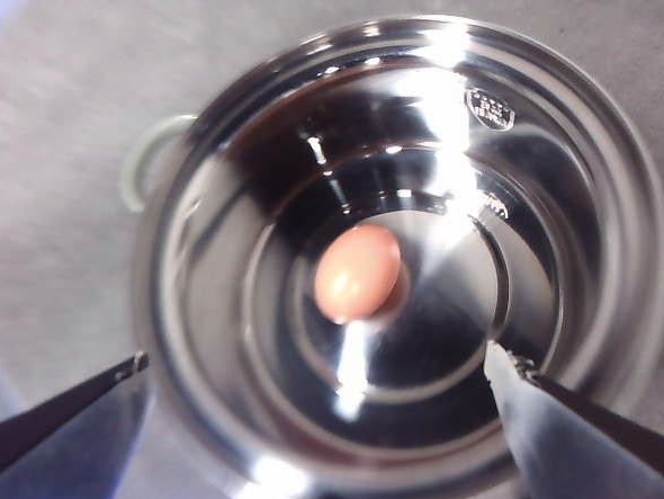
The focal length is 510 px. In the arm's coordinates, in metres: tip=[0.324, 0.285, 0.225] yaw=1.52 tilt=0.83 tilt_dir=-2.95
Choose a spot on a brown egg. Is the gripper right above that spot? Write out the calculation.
Brown egg: pixel (357, 270)
Spot straight below the gripper: (404, 446)
Error right in the image ≈ -0.012 m
Error up in the image ≈ 0.080 m
Image right, in the arm's axes = (cos(yaw), sin(yaw)) = (cos(1.52), sin(1.52)) = (0.051, 0.999)
Image up, in the arm's axes = (-sin(yaw), cos(yaw)) = (-0.999, 0.051)
Move = error right × image right + error up × image up = -0.012 × (0.051, 0.999) + 0.080 × (-0.999, 0.051) = (-0.081, -0.008) m
Target = tip + move = (0.324, 0.285) + (-0.081, -0.008) = (0.243, 0.277) m
Distance to move = √((-0.081)² + (-0.008)²) = 0.081 m
Lined up (within 0.02 m)? 0.081 ≥ 0.02, so no
